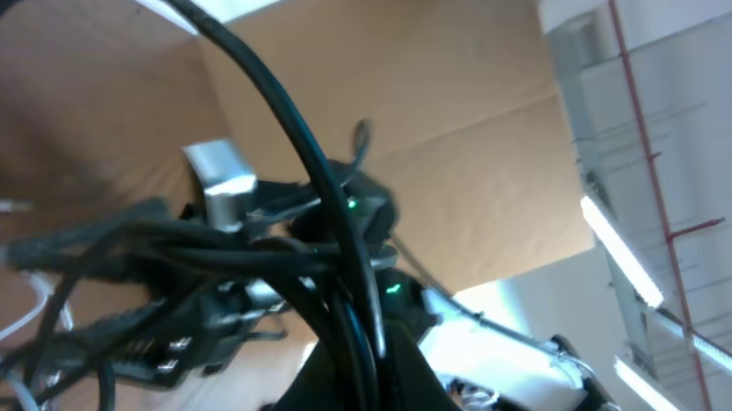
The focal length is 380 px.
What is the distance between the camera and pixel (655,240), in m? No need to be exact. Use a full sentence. The distance from the camera to pixel (655,240) is 2.65 m.
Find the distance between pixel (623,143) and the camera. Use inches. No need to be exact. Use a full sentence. The camera is separated from pixel (623,143) by 101 in.
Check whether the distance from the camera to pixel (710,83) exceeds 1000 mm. yes
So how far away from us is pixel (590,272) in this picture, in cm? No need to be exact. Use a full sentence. Pixel (590,272) is at a depth of 288 cm.
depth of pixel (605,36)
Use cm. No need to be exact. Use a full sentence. Pixel (605,36) has a depth from the camera of 245 cm.
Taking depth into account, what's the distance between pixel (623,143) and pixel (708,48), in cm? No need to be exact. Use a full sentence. The distance of pixel (623,143) from pixel (708,48) is about 72 cm.
